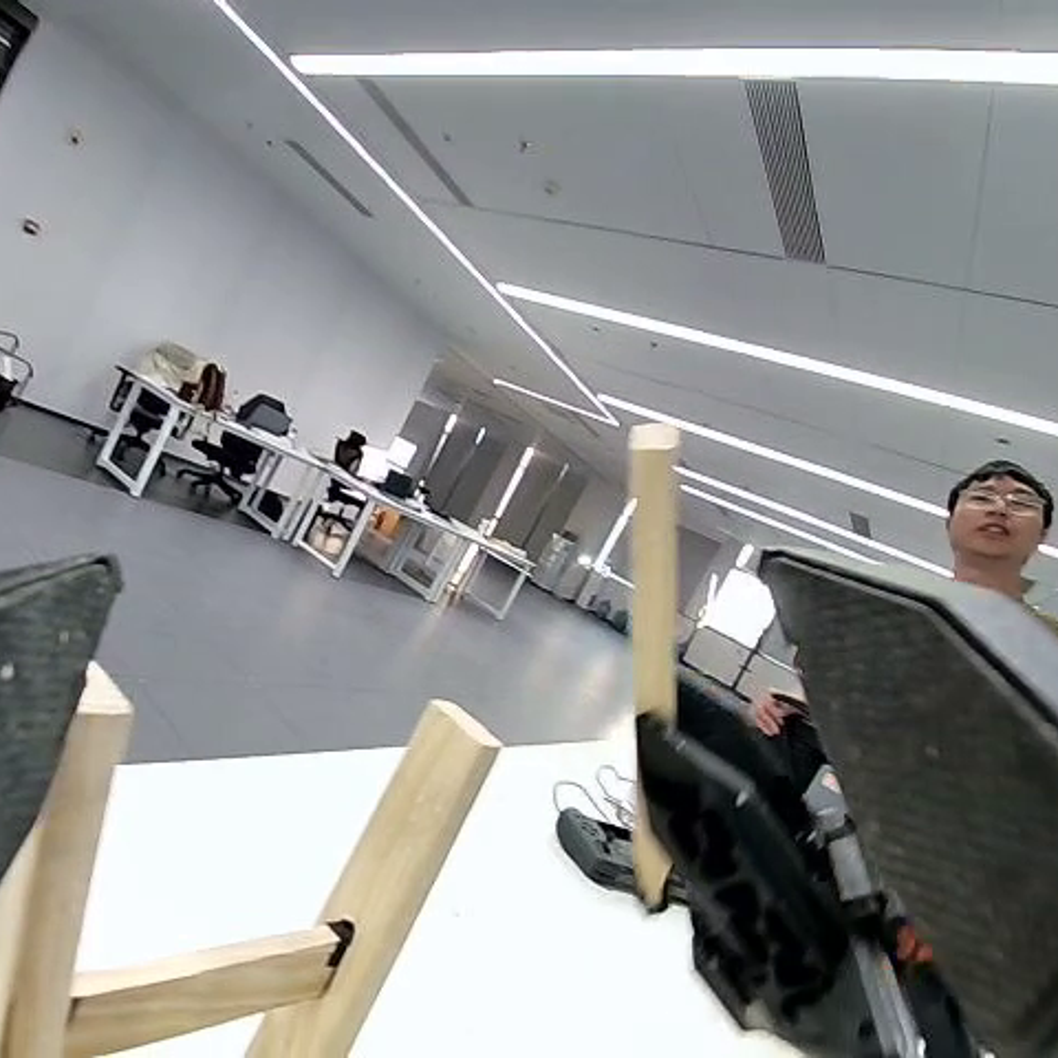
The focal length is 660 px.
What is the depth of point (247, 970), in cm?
20.5
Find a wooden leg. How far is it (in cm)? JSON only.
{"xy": [450, 750], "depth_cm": 24.0}
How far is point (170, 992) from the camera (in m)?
0.186
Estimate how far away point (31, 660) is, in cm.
7.6
